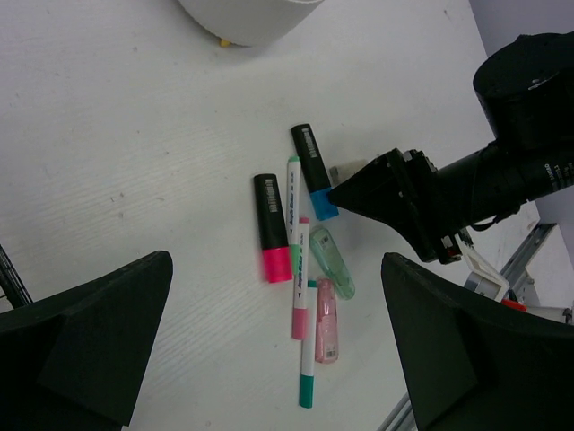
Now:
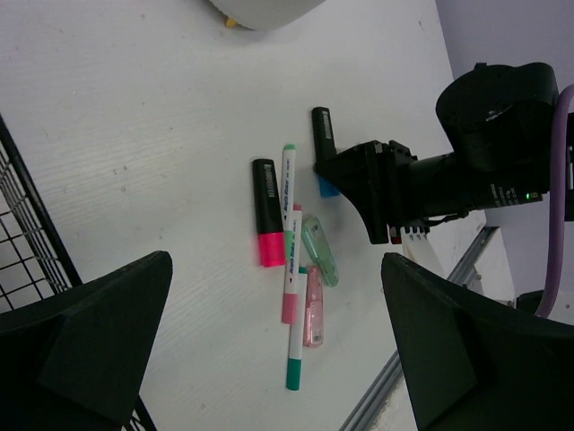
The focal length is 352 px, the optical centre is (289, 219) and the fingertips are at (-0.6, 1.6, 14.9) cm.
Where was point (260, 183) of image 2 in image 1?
[262, 199]
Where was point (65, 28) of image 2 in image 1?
[61, 71]
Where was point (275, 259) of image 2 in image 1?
[281, 274]
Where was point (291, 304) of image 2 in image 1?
[302, 319]
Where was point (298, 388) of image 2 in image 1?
[311, 405]
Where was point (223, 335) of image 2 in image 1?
[228, 352]
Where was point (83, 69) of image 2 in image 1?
[79, 106]
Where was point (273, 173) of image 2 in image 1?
[275, 188]
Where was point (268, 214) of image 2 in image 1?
[271, 229]
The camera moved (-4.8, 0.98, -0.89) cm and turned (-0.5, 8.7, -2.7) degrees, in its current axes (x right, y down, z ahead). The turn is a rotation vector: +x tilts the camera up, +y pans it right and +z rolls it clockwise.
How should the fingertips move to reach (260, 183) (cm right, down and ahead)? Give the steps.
Same point in image 1: (262, 199)
Lens distortion: small
Corrected for the turn = (262, 199) rotated by (0.5, -8.7, 2.7) degrees = (208, 193)
Disparity in x = 208 - 260 = -52 px
Pixels from centre = 208 - 289 = -81 px
Depth = (focal length * move right - pixels from centre * move ahead) / disparity = (352 * (-4.8) - (-81) * (-0.89)) / (-52) = (-1689.6 - 72.09) / (-52) = -1761.69 / (-52) = 33.9 cm
Right of the camera = (x - centre x) * depth / focal length = (260 - 289) * 33.9 / 352 = -2.8 cm
Down from the camera = (y - centre y) * depth / focal length = (183 - 219) * 33.9 / 352 = -3.5 cm
Offset = (right, down, depth) - fingertips = (-2.8, -3.5, 33.9) - (-0.6, 1.6, 14.9) = (-2.2, -5.1, 19.0) cm
Between the fingers? no
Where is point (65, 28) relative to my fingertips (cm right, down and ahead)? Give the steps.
Same point in image 1: (61, 71)
Lens distortion: small
Corrected for the turn = (61, 71) rotated by (0.5, -8.7, 2.7) degrees = (-16, 36)
Disparity in x = -16 - 65 = -81 px
Pixels from centre = -16 - 289 = -305 px
Depth = (focal length * move right - pixels from centre * move ahead) / disparity = (352 * (-4.8) - (-305) * (-0.89)) / (-81) = (-1689.6 - 271.45) / (-81) = -1961.05 / (-81) = 24.2 cm
Right of the camera: about -15.7 cm
Down from the camera: about -13.4 cm
Offset = (right, down, depth) - fingertips = (-15.7, -13.4, 24.2) - (-0.6, 1.6, 14.9) = (-15.1, -15.0, 9.3) cm
Between the fingers? no
